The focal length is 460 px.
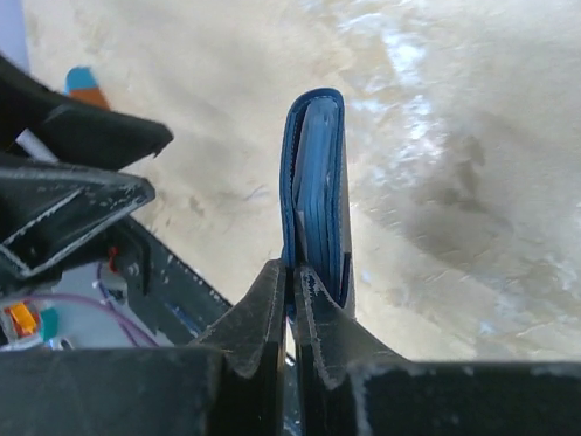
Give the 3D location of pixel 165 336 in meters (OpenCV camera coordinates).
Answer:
(-0.140, 0.132, 0.515)

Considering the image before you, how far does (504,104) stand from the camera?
0.648 feet

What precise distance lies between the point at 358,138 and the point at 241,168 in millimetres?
115

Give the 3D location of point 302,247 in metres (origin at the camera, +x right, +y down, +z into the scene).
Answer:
(0.004, 0.009, 0.140)

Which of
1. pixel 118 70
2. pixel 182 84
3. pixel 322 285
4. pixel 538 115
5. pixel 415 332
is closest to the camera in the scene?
pixel 322 285

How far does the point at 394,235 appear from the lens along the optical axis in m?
0.26

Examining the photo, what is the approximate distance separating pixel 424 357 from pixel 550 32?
0.625 feet

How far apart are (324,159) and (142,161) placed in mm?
352

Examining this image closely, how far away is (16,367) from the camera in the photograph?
1.31 inches

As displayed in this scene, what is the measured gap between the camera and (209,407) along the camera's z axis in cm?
3.5

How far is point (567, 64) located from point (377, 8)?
95 mm

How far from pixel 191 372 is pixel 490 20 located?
0.679 feet

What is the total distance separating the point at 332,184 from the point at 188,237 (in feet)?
1.03

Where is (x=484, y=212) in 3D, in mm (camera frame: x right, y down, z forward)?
(92, -3, 217)

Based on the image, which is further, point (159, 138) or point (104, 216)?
point (159, 138)

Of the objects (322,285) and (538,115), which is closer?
(322,285)

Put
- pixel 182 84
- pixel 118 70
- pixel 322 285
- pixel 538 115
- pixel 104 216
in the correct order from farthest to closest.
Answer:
pixel 118 70 → pixel 182 84 → pixel 104 216 → pixel 538 115 → pixel 322 285

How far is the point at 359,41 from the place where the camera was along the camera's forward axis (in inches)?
9.50

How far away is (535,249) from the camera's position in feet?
0.67

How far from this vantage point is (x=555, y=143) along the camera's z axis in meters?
0.19

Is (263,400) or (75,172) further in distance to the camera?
(75,172)

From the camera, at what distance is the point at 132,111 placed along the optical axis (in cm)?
44.5

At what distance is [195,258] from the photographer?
43.4 centimetres
